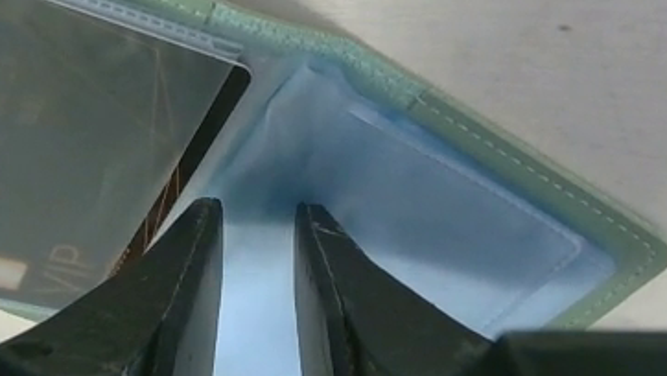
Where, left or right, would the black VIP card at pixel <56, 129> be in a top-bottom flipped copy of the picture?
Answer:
Left
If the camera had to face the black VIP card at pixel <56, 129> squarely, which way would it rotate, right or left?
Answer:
Left
